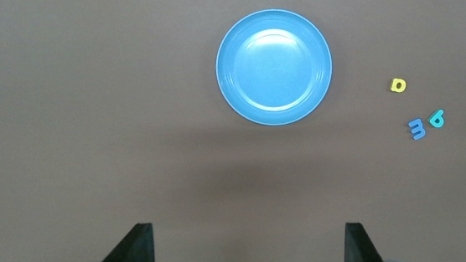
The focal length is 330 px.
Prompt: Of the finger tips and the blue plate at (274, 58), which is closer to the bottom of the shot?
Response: The finger tips.

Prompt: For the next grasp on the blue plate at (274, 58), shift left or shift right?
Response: Right.

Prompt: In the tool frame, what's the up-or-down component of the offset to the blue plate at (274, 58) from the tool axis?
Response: 0.112 m up.

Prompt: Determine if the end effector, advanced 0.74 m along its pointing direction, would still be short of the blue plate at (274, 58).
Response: No.

